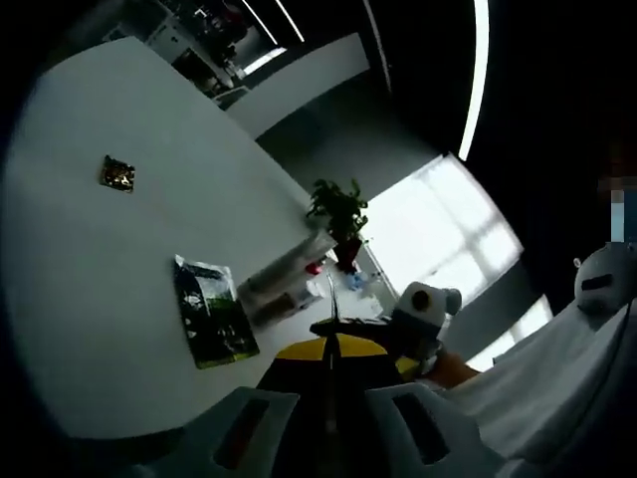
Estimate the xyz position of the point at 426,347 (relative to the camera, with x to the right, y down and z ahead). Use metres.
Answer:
(0.138, 0.144, 0.229)

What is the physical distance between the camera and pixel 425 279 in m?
2.22

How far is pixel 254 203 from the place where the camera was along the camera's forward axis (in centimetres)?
63.3

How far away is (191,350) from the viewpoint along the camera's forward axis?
0.621 ft

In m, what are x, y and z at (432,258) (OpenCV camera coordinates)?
(1.290, 0.234, 2.241)

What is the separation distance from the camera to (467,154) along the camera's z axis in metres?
1.90

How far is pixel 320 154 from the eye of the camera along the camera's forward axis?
304.0cm

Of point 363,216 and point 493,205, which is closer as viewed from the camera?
point 363,216

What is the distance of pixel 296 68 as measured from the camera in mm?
2087

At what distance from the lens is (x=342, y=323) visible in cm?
24.7

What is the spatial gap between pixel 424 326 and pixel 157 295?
335 millimetres

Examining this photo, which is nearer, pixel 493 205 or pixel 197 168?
pixel 197 168

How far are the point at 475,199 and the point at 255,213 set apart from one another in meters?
2.70

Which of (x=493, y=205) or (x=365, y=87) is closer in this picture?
(x=493, y=205)

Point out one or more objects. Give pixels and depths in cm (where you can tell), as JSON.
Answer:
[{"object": "clear bottle", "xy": [313, 289]}, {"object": "potted plant", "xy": [340, 212], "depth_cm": 110.4}]

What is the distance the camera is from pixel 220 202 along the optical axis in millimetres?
453

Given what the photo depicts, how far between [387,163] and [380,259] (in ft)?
4.30

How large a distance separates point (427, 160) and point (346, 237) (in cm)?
217.5
